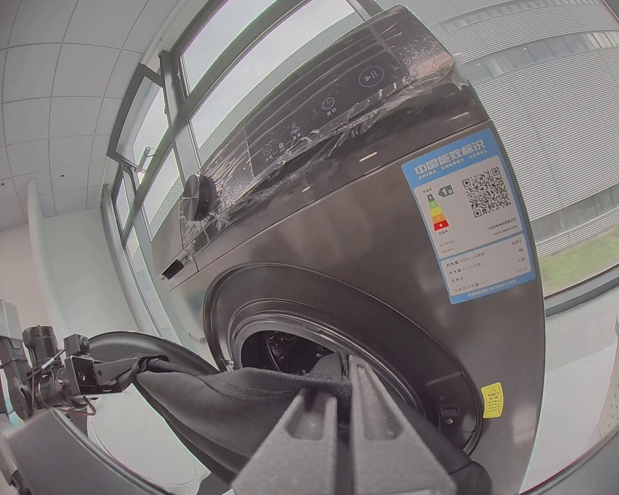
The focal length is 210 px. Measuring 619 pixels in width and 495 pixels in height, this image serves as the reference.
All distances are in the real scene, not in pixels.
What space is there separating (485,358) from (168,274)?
1.686 ft

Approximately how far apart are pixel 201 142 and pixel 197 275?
1563 mm

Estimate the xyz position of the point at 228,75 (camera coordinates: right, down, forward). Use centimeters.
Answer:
(-58.2, -114.6, 115.2)

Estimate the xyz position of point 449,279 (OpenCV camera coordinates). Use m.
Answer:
(0.100, 0.024, 0.131)

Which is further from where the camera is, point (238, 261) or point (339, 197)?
point (238, 261)

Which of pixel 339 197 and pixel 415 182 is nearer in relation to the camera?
pixel 415 182

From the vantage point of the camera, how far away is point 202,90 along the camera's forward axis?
1.280 meters

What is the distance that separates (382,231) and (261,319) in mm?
194

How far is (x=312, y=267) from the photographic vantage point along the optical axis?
0.195 metres

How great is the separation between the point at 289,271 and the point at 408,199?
0.437ft

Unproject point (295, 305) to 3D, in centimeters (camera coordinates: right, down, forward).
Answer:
(-1.6, 6.4, 23.2)

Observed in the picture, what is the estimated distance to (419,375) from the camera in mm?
170

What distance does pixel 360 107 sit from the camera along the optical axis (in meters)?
0.126

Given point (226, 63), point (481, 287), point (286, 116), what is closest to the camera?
point (481, 287)

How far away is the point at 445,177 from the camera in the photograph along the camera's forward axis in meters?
0.117

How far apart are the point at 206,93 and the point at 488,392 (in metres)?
1.943

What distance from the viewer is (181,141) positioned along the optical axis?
142.6cm

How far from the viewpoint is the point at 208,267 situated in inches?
11.54

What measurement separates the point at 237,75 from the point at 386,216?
155.4 centimetres

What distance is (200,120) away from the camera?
4.578 feet

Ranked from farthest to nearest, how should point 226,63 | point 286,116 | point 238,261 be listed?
point 226,63
point 238,261
point 286,116

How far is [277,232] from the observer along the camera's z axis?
20.3 cm
